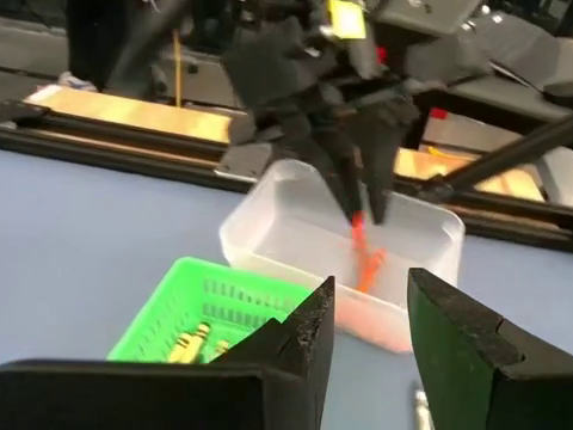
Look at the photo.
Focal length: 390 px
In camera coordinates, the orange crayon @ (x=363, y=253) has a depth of 38.1 cm.
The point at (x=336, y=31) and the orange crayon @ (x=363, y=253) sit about 22.7 cm from each other.
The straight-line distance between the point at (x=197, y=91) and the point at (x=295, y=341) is 271.1 cm.
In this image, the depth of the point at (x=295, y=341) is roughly 6.4 cm.
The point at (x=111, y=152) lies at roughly 46.8 cm from the camera.
